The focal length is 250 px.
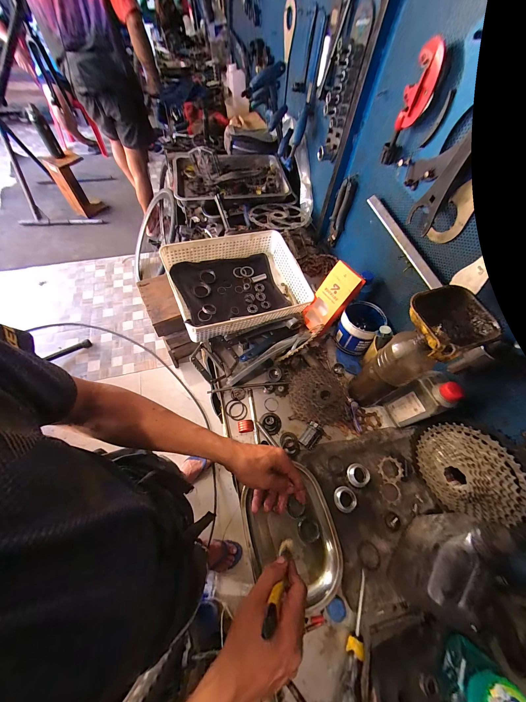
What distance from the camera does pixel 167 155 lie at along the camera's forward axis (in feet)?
3.305

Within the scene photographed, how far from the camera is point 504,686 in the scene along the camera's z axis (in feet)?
1.006

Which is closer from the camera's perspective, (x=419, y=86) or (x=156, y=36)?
(x=419, y=86)

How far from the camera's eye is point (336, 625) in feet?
1.323

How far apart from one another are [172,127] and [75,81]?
0.495 metres

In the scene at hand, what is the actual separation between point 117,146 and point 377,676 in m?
2.467

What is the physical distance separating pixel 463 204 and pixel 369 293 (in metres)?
0.235

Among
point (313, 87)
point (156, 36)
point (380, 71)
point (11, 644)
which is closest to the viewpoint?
point (11, 644)

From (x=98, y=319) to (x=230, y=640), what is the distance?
1815 millimetres

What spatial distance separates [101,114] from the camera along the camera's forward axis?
1.378 meters

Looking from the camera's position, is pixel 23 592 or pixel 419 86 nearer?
pixel 23 592

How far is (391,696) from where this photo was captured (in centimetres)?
32.7

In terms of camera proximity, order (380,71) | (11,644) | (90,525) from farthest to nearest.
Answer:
(380,71)
(90,525)
(11,644)

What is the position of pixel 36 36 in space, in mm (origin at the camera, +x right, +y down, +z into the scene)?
(-1474, -2042, 1600)

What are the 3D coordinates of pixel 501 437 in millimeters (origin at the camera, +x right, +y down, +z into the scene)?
(379, 137, 391)

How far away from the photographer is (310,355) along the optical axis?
0.583 m

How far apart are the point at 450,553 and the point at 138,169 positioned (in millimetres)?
2268

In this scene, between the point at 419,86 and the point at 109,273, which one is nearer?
the point at 419,86

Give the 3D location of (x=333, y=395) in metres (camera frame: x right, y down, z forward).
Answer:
(0.150, 0.096, 0.526)

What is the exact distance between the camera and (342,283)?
22.71 inches

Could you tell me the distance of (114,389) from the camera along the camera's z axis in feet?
1.227

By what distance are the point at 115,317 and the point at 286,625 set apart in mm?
1801

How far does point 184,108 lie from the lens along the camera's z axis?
1128 millimetres
